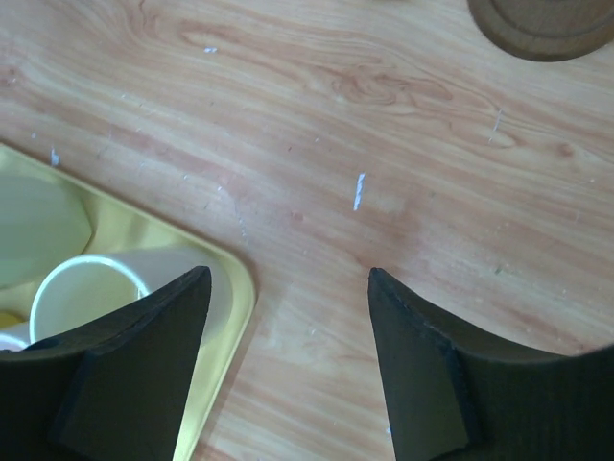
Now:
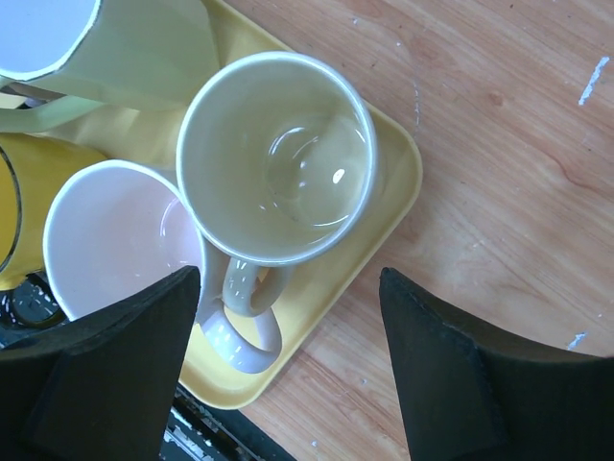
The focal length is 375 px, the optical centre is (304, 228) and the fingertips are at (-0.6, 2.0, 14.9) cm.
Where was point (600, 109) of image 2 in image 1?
[369, 211]
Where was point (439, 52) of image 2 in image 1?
[249, 189]
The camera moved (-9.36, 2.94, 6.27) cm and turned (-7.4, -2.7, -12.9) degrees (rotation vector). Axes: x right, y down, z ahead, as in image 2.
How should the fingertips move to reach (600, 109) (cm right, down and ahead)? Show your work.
Match in image 1: (369, 211)
Lens distortion: small
Without the rotation = (369, 211) rotated by (7.4, 2.7, 12.9) degrees = (396, 179)
Shift in x = 396 - 600 = -204 px
Pixels from centre = 396 - 304 = 92 px
Depth = (focal length × move right - pixels from centre × move ahead) / shift = (375 × (-9.36) - 92 × 6.27) / (-204) = (-3510 - 576.84) / (-204) = -4086.84 / (-204) = 20.0 cm
Right of the camera ≈ 16.0 cm
Down from the camera ≈ -6.4 cm
Offset = (right, down, depth) - fingertips = (16.0, -6.4, 20.0) - (-0.6, 2.0, 14.9) = (16.6, -8.4, 5.1) cm
If I closed now, would that point be between the fingertips? no
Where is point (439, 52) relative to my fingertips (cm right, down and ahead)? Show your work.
Match in image 1: (249, 189)
Lens distortion: small
Without the rotation = (249, 189) rotated by (7.4, 2.7, 12.9) degrees = (281, 130)
Shift in x = 281 - 439 = -158 px
Pixels from centre = 281 - 304 = -23 px
Depth = (focal length × move right - pixels from centre × move ahead) / shift = (375 × (-9.36) - (-23) × 6.27) / (-158) = (-3510 - (-144.21)) / (-158) = -3365.79 / (-158) = 21.3 cm
Right of the camera ≈ 7.8 cm
Down from the camera ≈ -10.1 cm
Offset = (right, down, depth) - fingertips = (7.8, -10.1, 21.3) - (-0.6, 2.0, 14.9) = (8.4, -12.1, 6.4) cm
If I closed now, would that point be between the fingertips? no
